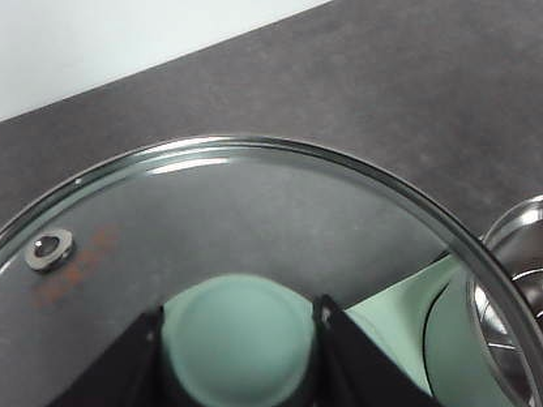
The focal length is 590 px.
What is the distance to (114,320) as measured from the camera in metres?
0.15

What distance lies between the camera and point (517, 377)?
28.5cm

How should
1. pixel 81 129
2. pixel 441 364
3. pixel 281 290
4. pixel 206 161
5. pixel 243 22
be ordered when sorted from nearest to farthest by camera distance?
pixel 281 290 → pixel 206 161 → pixel 441 364 → pixel 81 129 → pixel 243 22

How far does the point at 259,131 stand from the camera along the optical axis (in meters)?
0.55

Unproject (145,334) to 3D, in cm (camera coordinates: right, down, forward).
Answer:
(-2.2, 2.3, 10.4)

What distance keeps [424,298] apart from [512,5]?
1.379 feet

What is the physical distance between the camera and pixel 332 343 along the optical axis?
0.332 ft

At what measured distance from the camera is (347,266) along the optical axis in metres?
0.16

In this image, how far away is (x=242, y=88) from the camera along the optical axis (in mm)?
577

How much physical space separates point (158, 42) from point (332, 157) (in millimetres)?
428

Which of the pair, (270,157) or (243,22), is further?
(243,22)

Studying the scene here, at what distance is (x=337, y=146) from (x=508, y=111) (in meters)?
0.17

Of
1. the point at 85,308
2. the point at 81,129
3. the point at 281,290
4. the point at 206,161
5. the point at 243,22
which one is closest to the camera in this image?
the point at 281,290

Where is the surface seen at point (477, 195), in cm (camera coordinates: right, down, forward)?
(17.8, -0.8, 52.8)

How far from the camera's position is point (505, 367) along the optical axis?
29.3cm

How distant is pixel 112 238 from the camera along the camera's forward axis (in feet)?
0.54

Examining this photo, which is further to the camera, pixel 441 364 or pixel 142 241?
pixel 441 364

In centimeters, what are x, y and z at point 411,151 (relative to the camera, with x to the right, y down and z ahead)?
(12.8, -4.7, 54.8)

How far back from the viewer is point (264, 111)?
1.843 ft

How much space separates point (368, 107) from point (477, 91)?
11.2 centimetres

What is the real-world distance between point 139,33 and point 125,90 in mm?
58

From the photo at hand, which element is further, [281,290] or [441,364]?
[441,364]

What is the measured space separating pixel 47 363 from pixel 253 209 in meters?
0.07
